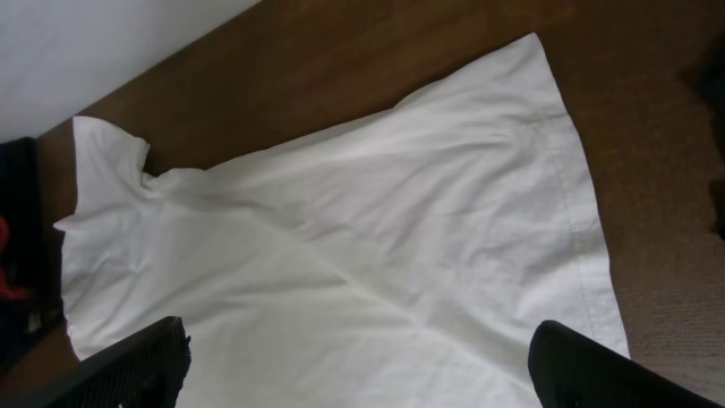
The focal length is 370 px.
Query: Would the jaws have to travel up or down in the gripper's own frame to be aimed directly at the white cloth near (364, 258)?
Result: down
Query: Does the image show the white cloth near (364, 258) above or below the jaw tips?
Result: above
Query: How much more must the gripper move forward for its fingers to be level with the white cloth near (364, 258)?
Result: 21.1 centimetres
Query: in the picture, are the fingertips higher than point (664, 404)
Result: yes
